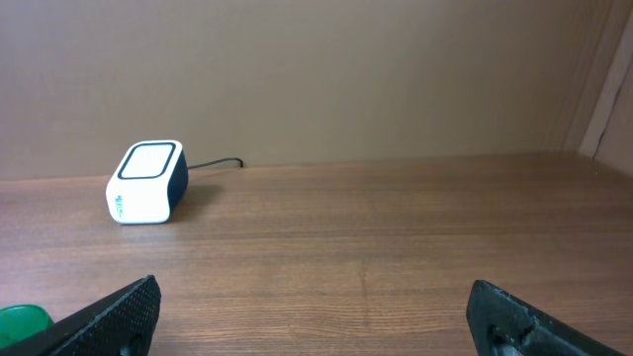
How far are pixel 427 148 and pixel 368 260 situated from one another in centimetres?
33.9

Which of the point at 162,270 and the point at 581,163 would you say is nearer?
the point at 162,270

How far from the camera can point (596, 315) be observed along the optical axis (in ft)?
0.97

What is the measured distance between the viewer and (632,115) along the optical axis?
0.55 metres

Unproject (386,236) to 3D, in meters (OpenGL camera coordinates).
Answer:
(0.094, -0.078, -0.415)

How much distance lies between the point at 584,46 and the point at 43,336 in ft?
2.51

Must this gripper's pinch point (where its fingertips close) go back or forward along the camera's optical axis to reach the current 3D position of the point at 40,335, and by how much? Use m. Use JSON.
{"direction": "back", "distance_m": 0.033}

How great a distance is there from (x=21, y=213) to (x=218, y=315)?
0.43m

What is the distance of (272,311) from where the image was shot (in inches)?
12.35

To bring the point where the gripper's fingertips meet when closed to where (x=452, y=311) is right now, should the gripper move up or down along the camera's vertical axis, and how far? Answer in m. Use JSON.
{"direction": "down", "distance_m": 0.094}

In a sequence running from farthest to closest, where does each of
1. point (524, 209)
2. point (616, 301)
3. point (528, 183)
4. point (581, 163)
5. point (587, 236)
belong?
point (581, 163), point (528, 183), point (524, 209), point (587, 236), point (616, 301)

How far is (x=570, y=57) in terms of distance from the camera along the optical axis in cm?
56.4

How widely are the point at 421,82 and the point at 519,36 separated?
0.582 feet

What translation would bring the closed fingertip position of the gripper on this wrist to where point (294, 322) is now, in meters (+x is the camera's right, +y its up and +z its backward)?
(-0.018, -0.103, -0.207)

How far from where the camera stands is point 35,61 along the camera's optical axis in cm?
53.9

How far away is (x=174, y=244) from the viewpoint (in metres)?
0.42

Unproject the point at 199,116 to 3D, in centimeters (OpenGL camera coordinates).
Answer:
(-21.1, 11.2, -59.1)

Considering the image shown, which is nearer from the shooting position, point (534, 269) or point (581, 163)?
point (534, 269)

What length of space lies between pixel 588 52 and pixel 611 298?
46.1cm

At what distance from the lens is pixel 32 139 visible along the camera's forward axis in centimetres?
60.0

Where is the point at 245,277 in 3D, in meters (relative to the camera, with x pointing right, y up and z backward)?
(-0.076, -0.113, -0.360)

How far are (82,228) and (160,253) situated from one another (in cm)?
15.8

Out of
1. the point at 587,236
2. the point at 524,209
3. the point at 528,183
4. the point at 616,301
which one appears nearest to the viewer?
the point at 616,301

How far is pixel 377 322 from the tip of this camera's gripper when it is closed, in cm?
23.5

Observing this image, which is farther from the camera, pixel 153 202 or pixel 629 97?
pixel 629 97

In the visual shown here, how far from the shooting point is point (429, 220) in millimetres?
446

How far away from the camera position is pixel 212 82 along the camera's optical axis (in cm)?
56.4
